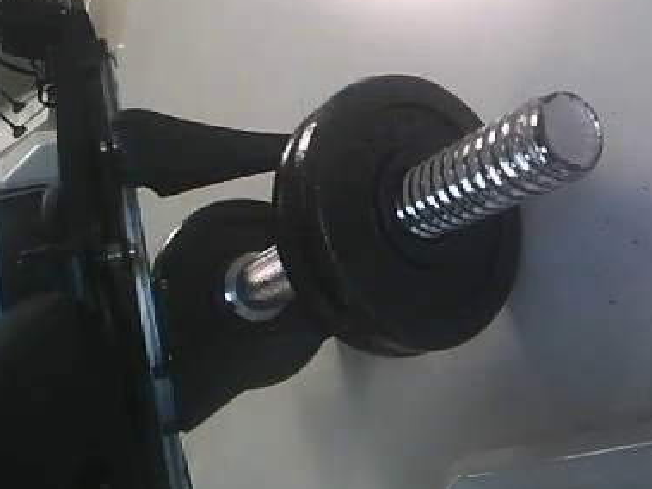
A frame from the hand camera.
more distant of the surface at (415, 4) / the surface at (501, 286) ... the surface at (415, 4)
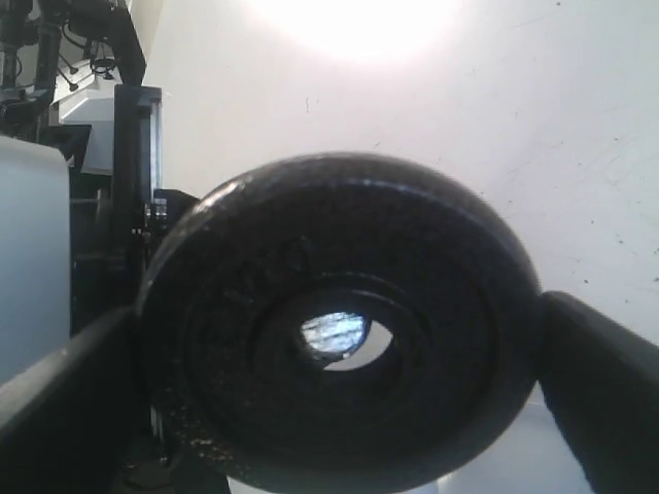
more distant of the surface at (277, 406) / the surface at (577, 215) ... the surface at (577, 215)
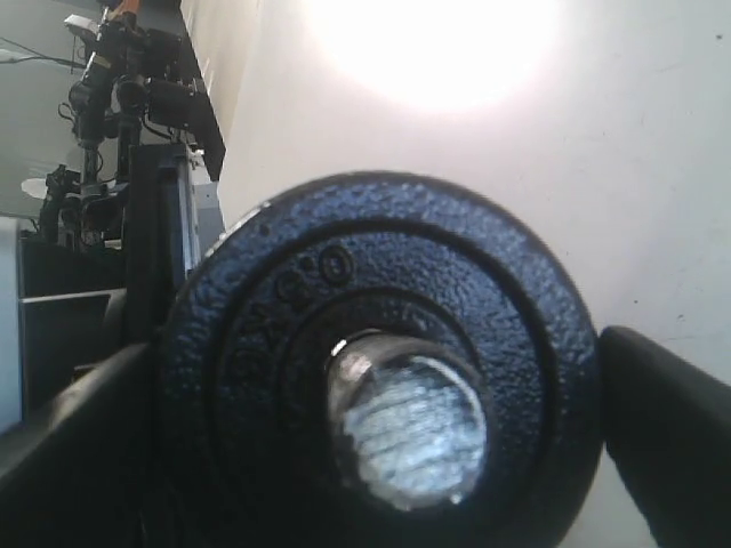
more distant of the surface at (660, 215) / the surface at (338, 287) ... the surface at (660, 215)
